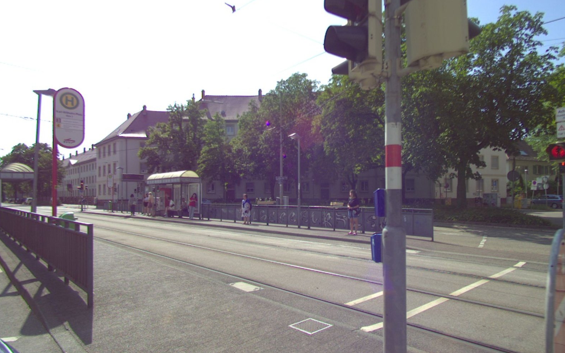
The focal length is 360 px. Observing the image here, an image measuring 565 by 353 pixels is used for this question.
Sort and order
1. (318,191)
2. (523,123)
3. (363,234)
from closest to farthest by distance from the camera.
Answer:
(363,234), (523,123), (318,191)

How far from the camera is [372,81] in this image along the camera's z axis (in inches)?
106

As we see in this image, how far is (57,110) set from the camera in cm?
729

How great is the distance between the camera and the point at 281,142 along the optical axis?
3663 cm

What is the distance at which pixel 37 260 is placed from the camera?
7.71 metres

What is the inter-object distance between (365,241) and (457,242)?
13.2ft

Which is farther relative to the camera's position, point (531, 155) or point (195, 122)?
point (531, 155)

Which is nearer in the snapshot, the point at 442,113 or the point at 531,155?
the point at 442,113

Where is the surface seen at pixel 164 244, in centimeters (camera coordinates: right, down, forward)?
(-383, 217, 1176)

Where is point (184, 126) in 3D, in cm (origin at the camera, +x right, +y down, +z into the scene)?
(-1532, -758, 5709)

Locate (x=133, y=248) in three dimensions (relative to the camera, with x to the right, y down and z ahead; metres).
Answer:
(-4.49, 2.12, 10.93)

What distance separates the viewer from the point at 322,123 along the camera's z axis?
1082 inches

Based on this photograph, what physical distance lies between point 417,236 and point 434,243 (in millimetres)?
786

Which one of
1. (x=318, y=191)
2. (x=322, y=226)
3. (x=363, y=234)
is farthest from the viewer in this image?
(x=318, y=191)

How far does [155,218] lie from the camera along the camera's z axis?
2578 centimetres

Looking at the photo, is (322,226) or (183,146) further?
(183,146)

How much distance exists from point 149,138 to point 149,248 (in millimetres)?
48870

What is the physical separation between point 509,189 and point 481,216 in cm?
4076

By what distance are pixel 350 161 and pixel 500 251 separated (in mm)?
17204

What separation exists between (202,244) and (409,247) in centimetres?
647

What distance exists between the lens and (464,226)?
1787 cm

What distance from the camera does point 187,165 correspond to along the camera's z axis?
172ft

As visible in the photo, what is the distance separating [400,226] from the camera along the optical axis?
38.6 ft
